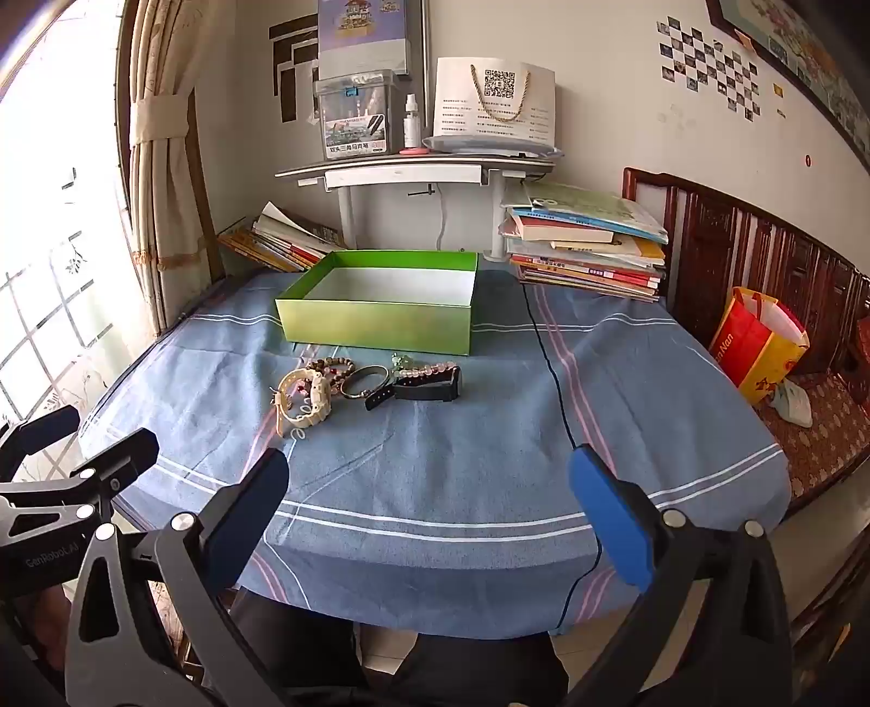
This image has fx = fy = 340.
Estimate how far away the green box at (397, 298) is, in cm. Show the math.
Actual span ~ 30.3 cm
Endpoints: (282, 292), (471, 303)
Apparent span = sqrt((471 - 282)**2 + (303 - 292)**2) = 189 px
Distance = focal length * actual span / apparent span = 340 * 30.3 / 189 = 54.5 cm
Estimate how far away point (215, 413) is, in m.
0.35
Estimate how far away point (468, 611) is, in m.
0.25
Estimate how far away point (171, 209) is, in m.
0.45
